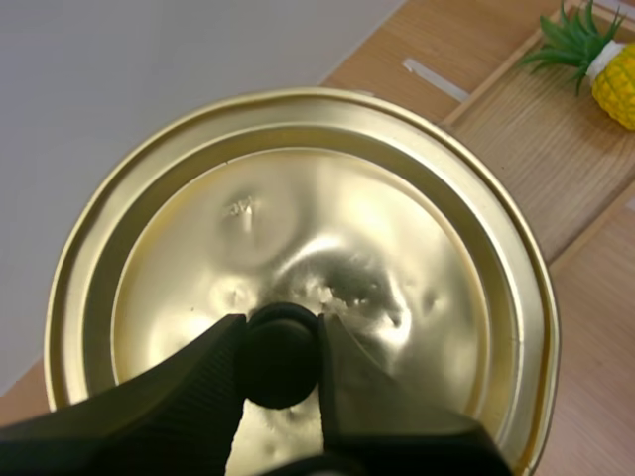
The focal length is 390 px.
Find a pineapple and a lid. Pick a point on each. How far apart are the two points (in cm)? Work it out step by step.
Pineapple: pixel (573, 42), depth ≈ 31.3 cm
Lid: pixel (324, 200), depth ≈ 13.7 cm
Gap across the image ≈ 25.2 cm
Depth gap = 31.3 - 13.7 = 17.6 cm
Total distance = √(gap across the image² + depth gap²) = √(25.2² + 17.6²) = 30.7 cm
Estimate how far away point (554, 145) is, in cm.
34.4
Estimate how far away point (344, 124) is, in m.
0.130
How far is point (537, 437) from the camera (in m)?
0.118
